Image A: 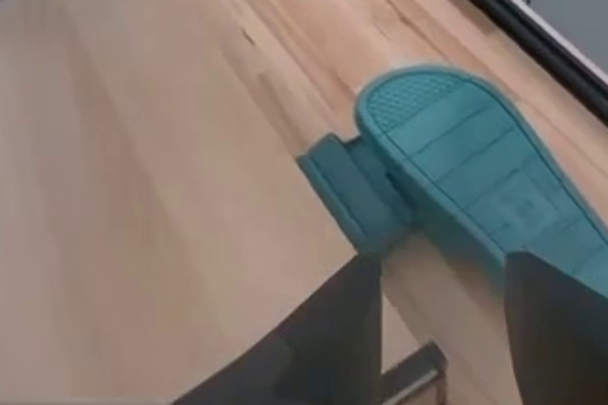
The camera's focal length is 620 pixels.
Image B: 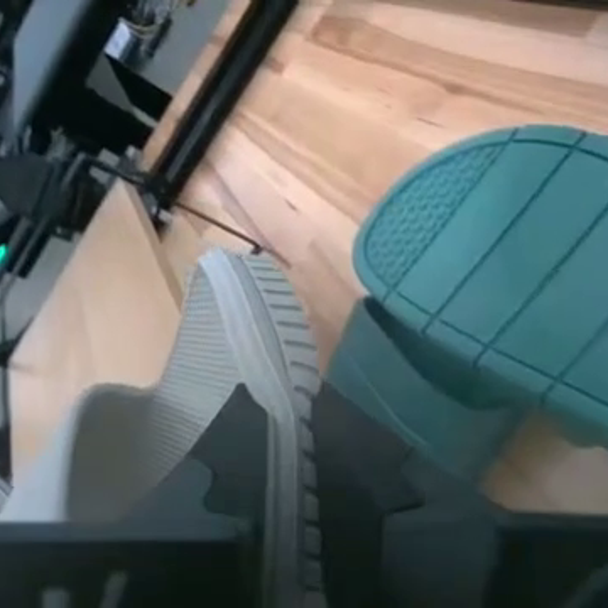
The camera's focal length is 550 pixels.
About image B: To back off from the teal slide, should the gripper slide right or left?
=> left
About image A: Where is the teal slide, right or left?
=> right
